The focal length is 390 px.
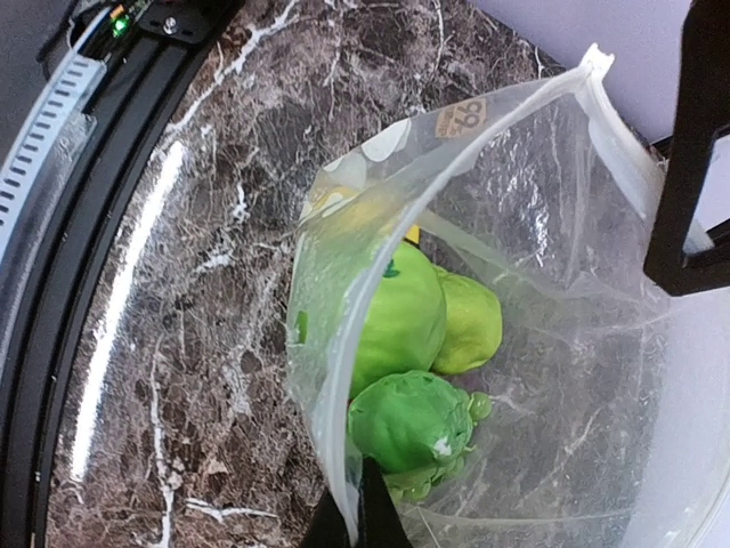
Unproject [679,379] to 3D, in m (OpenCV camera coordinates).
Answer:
(0.507, 0.164, 0.448)

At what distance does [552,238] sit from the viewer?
0.390 metres

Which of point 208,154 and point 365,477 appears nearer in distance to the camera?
point 365,477

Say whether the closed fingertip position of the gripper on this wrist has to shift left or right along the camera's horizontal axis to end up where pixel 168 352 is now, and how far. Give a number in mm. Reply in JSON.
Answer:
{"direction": "left", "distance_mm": 134}

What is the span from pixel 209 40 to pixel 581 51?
50.4 cm

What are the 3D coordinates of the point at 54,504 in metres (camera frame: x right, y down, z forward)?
(-0.233, 0.178, 0.203)

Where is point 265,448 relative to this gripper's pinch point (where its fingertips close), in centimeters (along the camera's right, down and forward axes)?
(-6.7, 7.8, 17.5)

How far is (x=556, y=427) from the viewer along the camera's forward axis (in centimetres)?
36.8

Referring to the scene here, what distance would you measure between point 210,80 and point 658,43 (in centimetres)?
61.1

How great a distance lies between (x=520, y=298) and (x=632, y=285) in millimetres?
233

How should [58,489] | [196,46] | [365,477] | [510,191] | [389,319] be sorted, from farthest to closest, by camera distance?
[510,191] → [196,46] → [58,489] → [389,319] → [365,477]

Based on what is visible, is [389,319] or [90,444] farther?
[90,444]

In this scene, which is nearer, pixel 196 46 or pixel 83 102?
pixel 83 102

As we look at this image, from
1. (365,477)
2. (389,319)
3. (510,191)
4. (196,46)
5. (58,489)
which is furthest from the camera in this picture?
(510,191)

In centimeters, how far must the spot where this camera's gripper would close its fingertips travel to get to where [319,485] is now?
21.8

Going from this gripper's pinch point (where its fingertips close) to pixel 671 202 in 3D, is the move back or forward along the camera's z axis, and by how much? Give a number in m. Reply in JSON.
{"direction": "back", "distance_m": 0.021}

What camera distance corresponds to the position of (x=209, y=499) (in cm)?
24.8

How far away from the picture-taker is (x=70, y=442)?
219 mm

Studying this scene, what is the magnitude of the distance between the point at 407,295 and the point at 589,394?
1.223 feet

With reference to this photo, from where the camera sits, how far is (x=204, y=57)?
0.295 meters

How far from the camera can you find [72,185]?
0.245m

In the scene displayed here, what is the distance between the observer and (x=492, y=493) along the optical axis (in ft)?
1.087

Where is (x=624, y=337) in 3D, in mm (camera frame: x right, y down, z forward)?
(359, 83, 431)

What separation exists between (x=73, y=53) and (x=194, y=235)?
22.0 centimetres

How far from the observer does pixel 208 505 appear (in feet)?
0.809

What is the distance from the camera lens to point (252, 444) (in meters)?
0.266

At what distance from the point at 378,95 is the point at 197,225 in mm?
206
